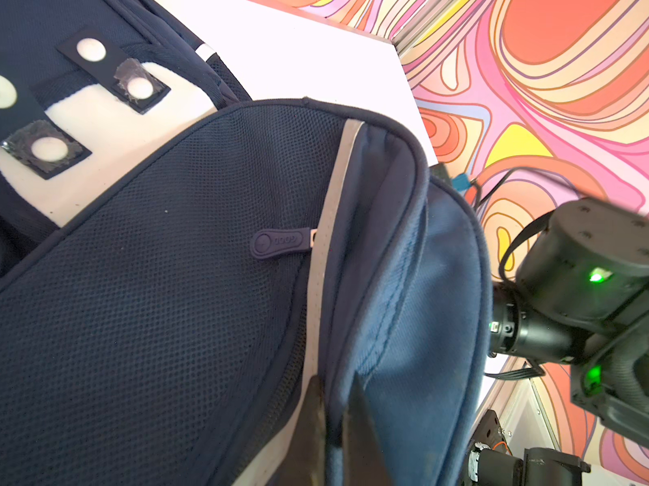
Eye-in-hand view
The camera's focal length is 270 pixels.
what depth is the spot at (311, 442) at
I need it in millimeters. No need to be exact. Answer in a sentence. It's 67 mm away.
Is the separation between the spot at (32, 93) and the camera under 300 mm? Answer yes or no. Yes.
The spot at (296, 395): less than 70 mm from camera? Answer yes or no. No.
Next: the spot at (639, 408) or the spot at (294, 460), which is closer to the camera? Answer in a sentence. It looks like the spot at (294, 460) is nearer.
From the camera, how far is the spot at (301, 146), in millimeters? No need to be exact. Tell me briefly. Around 149 mm.
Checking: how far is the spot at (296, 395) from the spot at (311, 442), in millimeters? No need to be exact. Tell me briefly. Roughly 56 mm in a straight line.
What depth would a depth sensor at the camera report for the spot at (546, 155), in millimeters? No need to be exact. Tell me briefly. About 531 mm from the camera.
